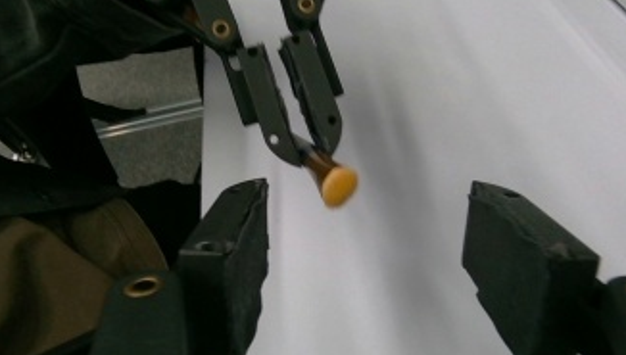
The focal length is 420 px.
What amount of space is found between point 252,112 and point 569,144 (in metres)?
0.189

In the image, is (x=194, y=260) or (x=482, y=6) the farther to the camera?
(x=482, y=6)

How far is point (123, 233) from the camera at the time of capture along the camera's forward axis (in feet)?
1.165

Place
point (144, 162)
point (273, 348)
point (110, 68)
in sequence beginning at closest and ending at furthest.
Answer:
point (273, 348), point (144, 162), point (110, 68)

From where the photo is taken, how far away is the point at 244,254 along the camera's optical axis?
0.256 feet

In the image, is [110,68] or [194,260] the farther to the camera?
[110,68]

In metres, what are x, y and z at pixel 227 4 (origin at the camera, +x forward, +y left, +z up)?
(0.138, 0.028, 0.057)

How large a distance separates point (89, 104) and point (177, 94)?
24.0 cm

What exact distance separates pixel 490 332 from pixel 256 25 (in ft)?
0.958

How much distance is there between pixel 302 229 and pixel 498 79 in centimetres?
16.4

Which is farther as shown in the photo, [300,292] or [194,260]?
[300,292]

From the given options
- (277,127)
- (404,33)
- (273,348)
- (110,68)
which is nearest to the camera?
(277,127)

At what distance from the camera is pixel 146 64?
1.352m

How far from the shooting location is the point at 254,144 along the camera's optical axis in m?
0.281

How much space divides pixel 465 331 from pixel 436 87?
161 millimetres

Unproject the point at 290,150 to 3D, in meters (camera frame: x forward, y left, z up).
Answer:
(0.135, 0.007, 0.009)

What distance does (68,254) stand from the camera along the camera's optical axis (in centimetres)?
33.0

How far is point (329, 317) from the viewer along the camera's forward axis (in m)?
0.203

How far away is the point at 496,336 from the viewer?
0.182 m

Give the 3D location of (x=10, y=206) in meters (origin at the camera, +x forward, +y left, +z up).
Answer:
(0.349, 0.249, -0.024)

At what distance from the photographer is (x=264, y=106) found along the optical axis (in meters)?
0.134

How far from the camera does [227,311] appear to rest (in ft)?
0.230

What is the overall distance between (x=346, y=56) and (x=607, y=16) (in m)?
0.187
